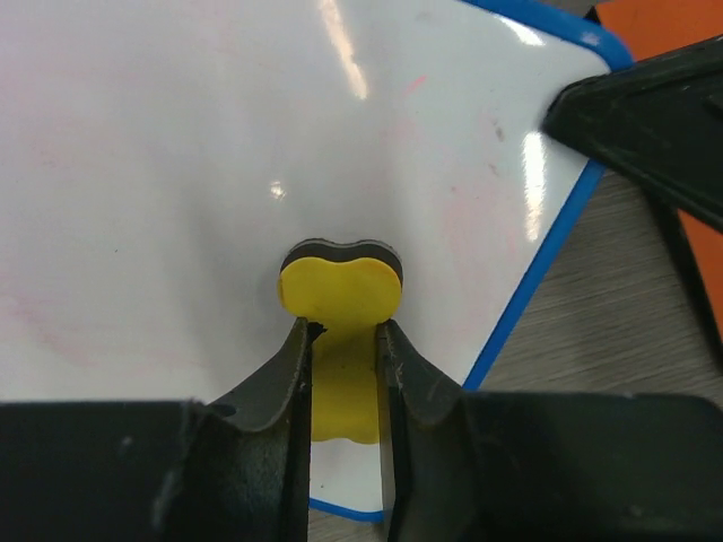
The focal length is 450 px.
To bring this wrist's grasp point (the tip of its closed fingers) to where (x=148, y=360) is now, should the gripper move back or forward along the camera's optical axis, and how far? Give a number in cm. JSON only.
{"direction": "forward", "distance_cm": 2.2}

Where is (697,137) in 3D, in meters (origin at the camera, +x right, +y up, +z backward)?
(0.082, 0.033, -0.107)

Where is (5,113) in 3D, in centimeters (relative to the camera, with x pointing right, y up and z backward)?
(-10.7, 4.8, -13.1)

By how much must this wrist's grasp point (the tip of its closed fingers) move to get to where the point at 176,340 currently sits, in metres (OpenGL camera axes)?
(-0.067, -0.007, -0.017)

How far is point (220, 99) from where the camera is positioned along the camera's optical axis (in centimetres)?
12.6

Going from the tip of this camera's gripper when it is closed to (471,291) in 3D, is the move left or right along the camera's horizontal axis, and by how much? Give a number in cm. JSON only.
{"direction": "right", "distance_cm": 3.9}

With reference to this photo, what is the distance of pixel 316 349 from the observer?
0.140 m

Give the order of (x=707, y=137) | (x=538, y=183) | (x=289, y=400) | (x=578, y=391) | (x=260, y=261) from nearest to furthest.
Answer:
(x=289, y=400)
(x=707, y=137)
(x=538, y=183)
(x=260, y=261)
(x=578, y=391)

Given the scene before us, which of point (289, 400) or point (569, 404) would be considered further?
point (289, 400)

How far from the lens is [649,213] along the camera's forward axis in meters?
0.268

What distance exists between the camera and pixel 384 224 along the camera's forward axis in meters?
0.139

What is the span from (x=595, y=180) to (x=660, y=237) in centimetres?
18.1

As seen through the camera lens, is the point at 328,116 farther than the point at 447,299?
No

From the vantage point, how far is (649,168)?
0.376 ft

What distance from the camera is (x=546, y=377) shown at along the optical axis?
0.803ft

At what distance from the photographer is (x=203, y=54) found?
0.395 feet

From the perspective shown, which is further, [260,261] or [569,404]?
[260,261]

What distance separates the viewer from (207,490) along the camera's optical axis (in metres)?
0.044

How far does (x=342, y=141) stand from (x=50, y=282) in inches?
4.64

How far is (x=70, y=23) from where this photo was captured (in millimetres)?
120

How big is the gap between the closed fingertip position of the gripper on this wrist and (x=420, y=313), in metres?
0.024

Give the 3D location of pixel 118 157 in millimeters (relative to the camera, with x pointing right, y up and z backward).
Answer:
(-75, 36, -135)

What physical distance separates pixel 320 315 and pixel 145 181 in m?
0.069

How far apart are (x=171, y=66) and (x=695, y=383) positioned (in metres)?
0.301

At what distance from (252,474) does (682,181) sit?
0.403ft

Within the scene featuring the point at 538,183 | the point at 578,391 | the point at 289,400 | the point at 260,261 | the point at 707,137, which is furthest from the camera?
the point at 578,391

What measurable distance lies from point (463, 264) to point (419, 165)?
0.117ft
